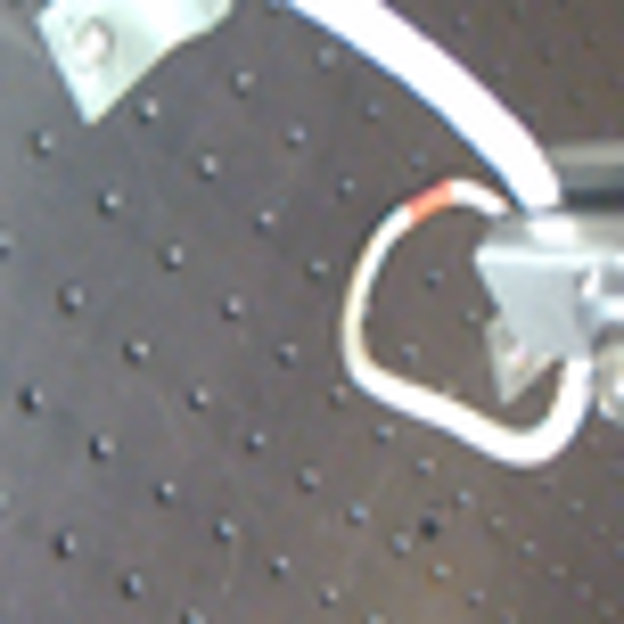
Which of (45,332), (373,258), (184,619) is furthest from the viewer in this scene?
(373,258)

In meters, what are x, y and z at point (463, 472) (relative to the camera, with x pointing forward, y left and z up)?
(0.350, -0.062, -0.050)

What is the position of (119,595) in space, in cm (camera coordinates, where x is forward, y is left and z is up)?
(26.3, 6.1, -6.7)

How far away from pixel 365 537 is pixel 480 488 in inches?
2.46

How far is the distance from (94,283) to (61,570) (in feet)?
0.22

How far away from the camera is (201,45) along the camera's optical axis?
272 millimetres

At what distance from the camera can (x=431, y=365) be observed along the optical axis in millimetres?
337

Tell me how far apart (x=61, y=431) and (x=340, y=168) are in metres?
0.12

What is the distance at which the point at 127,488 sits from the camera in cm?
26.3

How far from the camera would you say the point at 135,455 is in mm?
265

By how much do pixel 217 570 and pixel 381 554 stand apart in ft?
0.24

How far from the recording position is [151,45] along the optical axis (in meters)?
0.26

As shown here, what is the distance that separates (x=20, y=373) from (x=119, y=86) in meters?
0.07

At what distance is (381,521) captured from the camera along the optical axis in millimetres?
325

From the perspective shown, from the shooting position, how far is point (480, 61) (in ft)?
1.13

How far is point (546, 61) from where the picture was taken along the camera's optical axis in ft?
1.22

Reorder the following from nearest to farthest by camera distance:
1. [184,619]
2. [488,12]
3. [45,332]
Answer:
[45,332]
[184,619]
[488,12]

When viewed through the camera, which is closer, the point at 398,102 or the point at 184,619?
the point at 184,619

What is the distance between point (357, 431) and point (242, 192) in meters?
0.08

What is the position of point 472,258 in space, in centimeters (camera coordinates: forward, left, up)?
(34.8, -6.6, 1.6)

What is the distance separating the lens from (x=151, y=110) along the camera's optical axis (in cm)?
26.4
